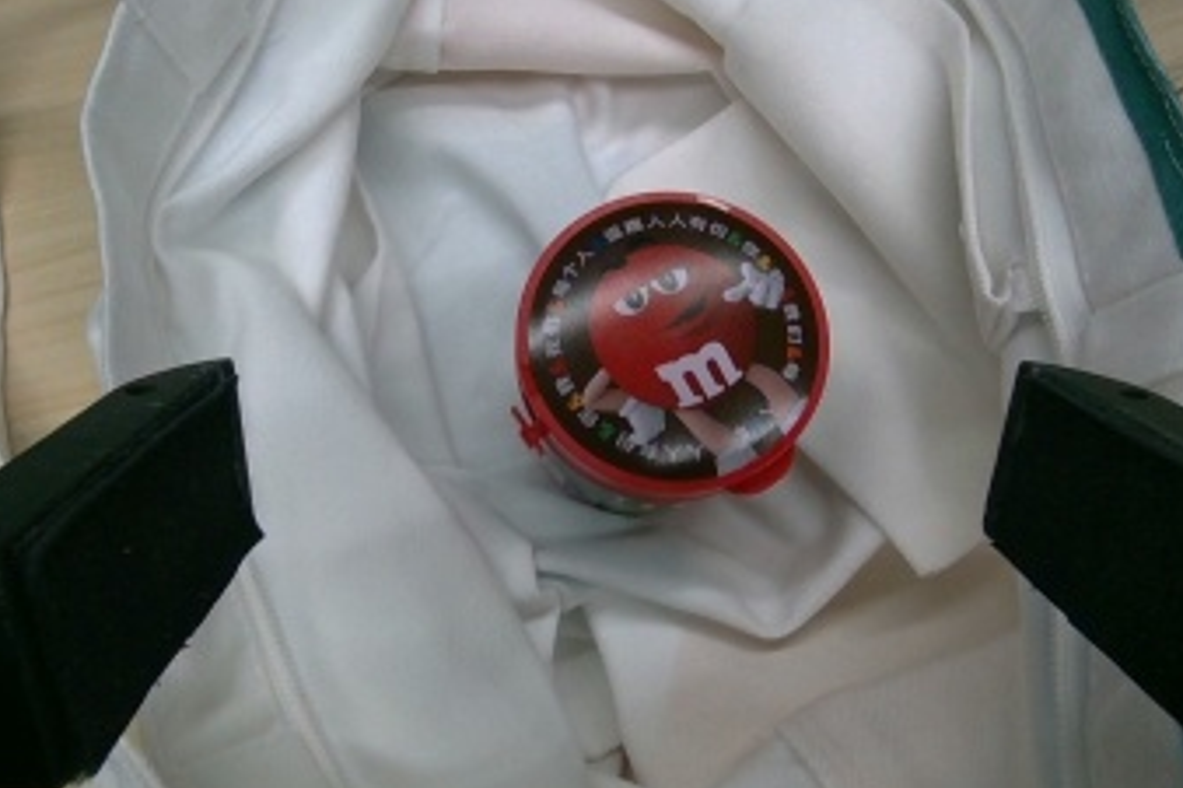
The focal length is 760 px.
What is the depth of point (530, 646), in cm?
16.1
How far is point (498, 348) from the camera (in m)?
0.24
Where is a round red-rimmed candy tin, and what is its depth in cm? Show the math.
Pixel: (673, 344)
Endpoints: (516, 351), (827, 351)
Apparent span = 827 - 516 = 311 px
Real span ~ 6.4 cm
Depth = focal length * real span / apparent span = 760 * 6.4 / 311 = 15.6 cm
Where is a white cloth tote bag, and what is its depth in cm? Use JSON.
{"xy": [477, 642], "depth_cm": 15.5}
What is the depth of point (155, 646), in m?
0.07
